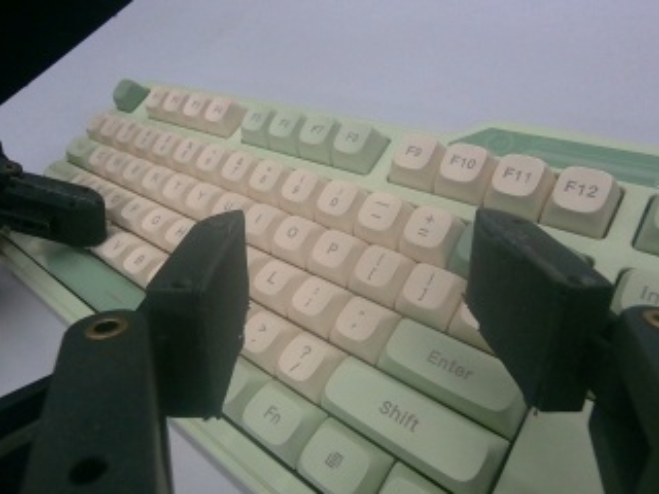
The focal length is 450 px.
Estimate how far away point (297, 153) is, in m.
0.20
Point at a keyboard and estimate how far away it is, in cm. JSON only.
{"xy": [373, 404], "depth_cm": 12.4}
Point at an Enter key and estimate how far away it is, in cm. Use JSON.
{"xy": [441, 365], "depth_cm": 12.4}
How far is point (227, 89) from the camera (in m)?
0.32
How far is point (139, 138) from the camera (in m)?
0.24
